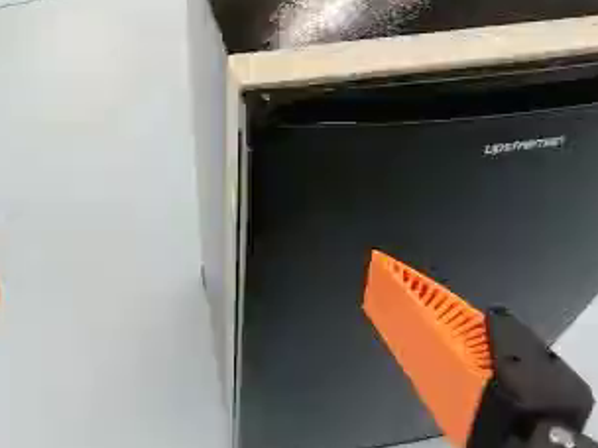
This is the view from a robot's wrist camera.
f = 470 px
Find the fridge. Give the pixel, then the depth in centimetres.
<425, 254>, 53.4 cm
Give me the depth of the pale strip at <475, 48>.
42.1 cm
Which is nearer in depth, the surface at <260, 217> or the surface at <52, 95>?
the surface at <260, 217>
